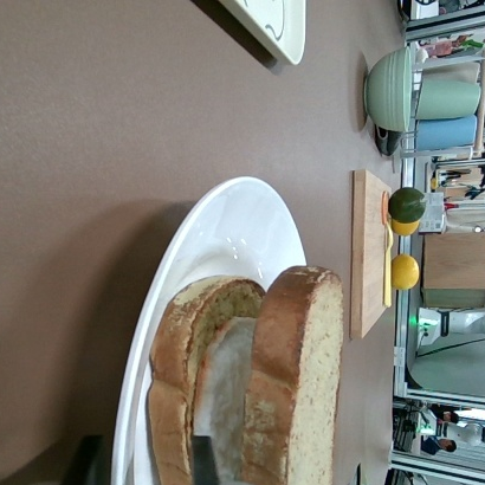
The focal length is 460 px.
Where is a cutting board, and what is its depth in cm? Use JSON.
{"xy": [368, 230], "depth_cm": 66.5}
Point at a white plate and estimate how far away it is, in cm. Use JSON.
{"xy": [239, 231], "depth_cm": 23.0}
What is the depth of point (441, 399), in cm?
179.9
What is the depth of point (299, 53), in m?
0.334
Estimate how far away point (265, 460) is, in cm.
16.6
